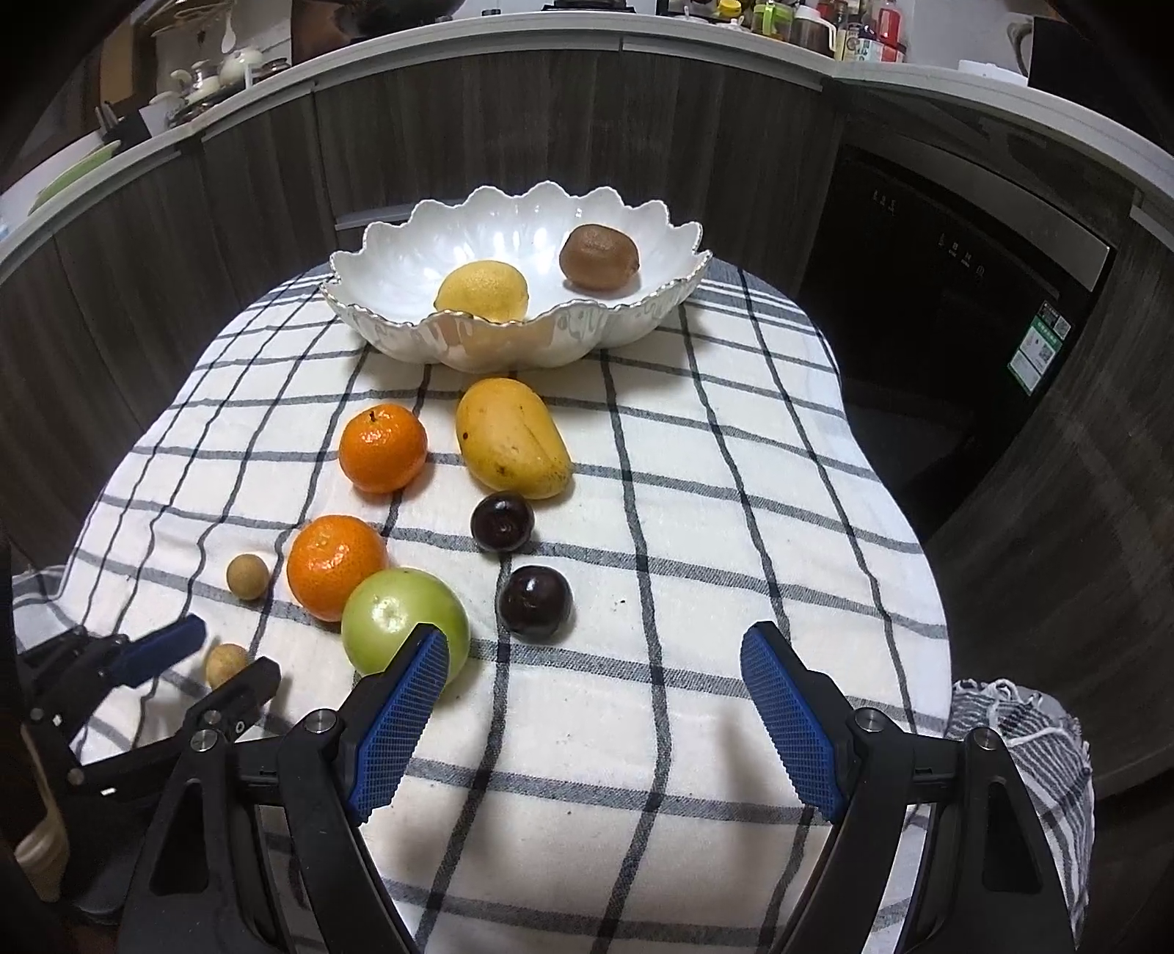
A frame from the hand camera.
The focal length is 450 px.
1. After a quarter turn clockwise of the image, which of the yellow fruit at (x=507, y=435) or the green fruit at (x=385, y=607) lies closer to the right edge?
the yellow fruit
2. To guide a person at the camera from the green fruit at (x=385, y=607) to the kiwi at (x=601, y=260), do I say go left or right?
right
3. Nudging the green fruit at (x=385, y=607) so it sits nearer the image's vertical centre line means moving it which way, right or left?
right
